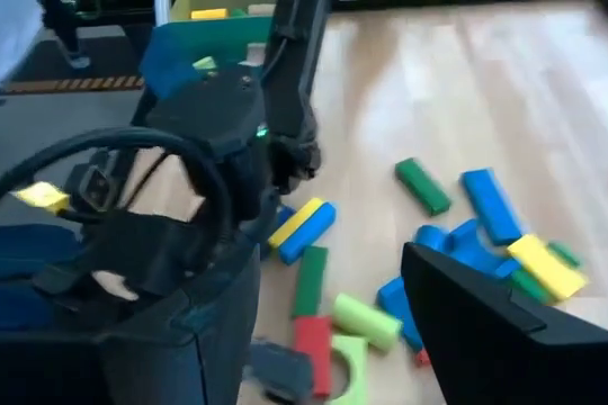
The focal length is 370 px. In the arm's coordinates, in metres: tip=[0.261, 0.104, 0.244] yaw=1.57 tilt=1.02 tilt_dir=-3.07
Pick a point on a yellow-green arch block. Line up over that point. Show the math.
Yellow-green arch block: at (349, 344)
Where the gripper would land: (342, 404)
Error right in the image ≈ 0.009 m
Error up in the image ≈ 0.040 m
Image right, in the arm's axes = (cos(yaw), sin(yaw)) = (cos(1.57), sin(1.57)) = (0.001, 1.000)
Image up, in the arm's axes = (-sin(yaw), cos(yaw)) = (-1.000, 0.001)
Move = error right · image right + error up · image up = 0.009 · (0.001, 1.000) + 0.040 · (-1.000, 0.001) = (-0.040, 0.009) m
New position = tip + move = (0.261, 0.104) + (-0.040, 0.009) = (0.221, 0.113) m
Length of the move = √((-0.040)² + 0.009²) = 0.041 m
Lined up already (within 0.02 m)? 0.041 ≥ 0.02, so no
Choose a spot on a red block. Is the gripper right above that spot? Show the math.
Red block: at (312, 326)
Where the gripper would land: (342, 404)
Error right in the image ≈ -0.022 m
Error up in the image ≈ 0.056 m
Image right, in the arm's axes = (cos(yaw), sin(yaw)) = (cos(1.57), sin(1.57)) = (0.001, 1.000)
Image up, in the arm's axes = (-sin(yaw), cos(yaw)) = (-1.000, 0.001)
Move = error right · image right + error up · image up = -0.022 · (0.001, 1.000) + 0.056 · (-1.000, 0.001) = (-0.056, -0.022) m
New position = tip + move = (0.261, 0.104) + (-0.056, -0.022) = (0.205, 0.082) m
Length of the move = √((-0.056)² + (-0.022)²) = 0.060 m
Lined up (within 0.02 m)? 0.060 ≥ 0.02, so no
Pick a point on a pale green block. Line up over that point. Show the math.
Pale green block: at (357, 316)
Where the gripper would land: (342, 404)
Error right in the image ≈ 0.018 m
Error up in the image ≈ 0.064 m
Image right, in the arm's axes = (cos(yaw), sin(yaw)) = (cos(1.57), sin(1.57)) = (0.001, 1.000)
Image up, in the arm's axes = (-sin(yaw), cos(yaw)) = (-1.000, 0.001)
Move = error right · image right + error up · image up = 0.018 · (0.001, 1.000) + 0.064 · (-1.000, 0.001) = (-0.064, 0.018) m
New position = tip + move = (0.261, 0.104) + (-0.064, 0.018) = (0.197, 0.122) m
Length of the move = √((-0.064)² + 0.018²) = 0.066 m
Lined up already (within 0.02 m)? 0.066 ≥ 0.02, so no
